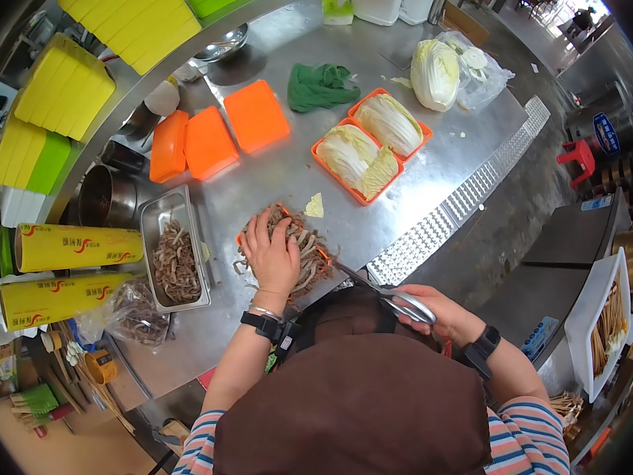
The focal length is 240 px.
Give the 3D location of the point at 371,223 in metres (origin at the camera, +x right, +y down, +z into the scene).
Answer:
(0.113, -0.030, 0.497)

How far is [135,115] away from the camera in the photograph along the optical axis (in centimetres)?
47.2

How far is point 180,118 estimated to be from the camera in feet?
1.52

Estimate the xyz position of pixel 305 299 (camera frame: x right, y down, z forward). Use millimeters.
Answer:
(-22, 127, 494)

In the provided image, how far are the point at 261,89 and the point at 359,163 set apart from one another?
0.897 feet

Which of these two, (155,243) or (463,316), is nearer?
(463,316)

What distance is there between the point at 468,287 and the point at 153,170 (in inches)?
62.16

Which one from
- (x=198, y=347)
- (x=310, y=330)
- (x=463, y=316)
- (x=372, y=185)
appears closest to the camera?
(x=463, y=316)

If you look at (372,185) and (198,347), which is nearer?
(372,185)

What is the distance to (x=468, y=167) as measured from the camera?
486 mm

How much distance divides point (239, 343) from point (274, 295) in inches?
4.14

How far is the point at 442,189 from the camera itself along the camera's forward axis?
501 millimetres

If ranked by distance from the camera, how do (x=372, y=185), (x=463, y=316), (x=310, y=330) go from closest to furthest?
(x=463, y=316)
(x=310, y=330)
(x=372, y=185)

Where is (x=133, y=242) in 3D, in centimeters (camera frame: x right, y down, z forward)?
(-45.8, 1.3, 48.6)

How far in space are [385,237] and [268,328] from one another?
0.29 m

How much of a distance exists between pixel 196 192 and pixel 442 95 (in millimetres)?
611

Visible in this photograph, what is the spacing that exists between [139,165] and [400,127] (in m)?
0.68

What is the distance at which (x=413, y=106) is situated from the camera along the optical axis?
1.649ft

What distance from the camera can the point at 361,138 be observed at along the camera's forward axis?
448mm

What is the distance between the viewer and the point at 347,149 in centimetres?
44.5

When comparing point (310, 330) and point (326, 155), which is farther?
point (326, 155)

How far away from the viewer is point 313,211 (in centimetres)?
49.8

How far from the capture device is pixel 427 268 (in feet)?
4.11
